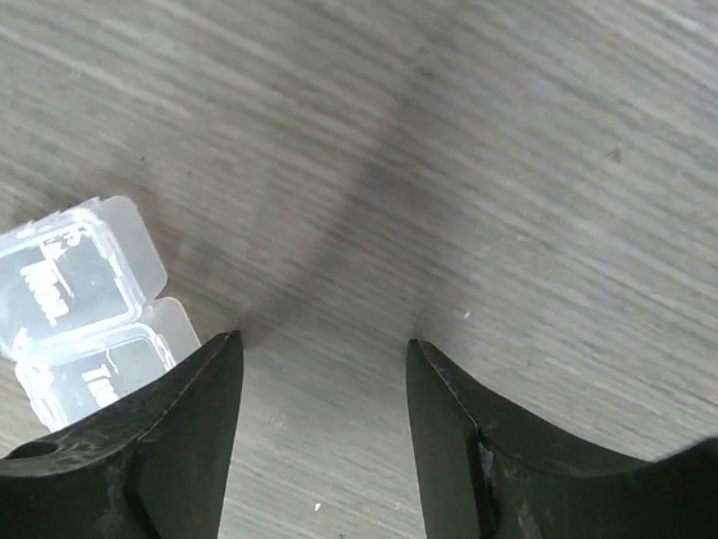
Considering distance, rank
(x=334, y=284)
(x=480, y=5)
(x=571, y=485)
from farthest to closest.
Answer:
1. (x=334, y=284)
2. (x=480, y=5)
3. (x=571, y=485)

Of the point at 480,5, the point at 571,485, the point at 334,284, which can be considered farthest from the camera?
the point at 334,284

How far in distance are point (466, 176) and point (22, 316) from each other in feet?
0.355

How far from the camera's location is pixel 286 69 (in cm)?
12.7

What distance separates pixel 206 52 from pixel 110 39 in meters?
0.022

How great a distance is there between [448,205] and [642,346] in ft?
0.215

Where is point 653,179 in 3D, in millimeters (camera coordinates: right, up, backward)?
(69, 21, -135)

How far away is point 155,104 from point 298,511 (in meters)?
0.126

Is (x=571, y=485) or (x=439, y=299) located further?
(x=439, y=299)

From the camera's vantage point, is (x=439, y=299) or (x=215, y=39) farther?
(x=439, y=299)

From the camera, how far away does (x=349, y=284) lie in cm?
14.6

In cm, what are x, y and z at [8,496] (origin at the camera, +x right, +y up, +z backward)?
(-3.0, -1.9, -4.5)

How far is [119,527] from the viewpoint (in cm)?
6.5

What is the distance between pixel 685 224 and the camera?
0.139 m

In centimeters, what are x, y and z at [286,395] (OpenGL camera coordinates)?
(-2.1, -3.6, -15.8)

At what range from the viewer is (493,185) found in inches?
5.36

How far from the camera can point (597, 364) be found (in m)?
0.153

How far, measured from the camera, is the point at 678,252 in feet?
0.463

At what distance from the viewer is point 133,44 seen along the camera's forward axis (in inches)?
4.95

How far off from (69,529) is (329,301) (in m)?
0.098

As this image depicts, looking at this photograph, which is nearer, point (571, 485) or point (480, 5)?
point (571, 485)

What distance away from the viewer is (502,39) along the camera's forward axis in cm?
12.5

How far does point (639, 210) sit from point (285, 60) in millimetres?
91
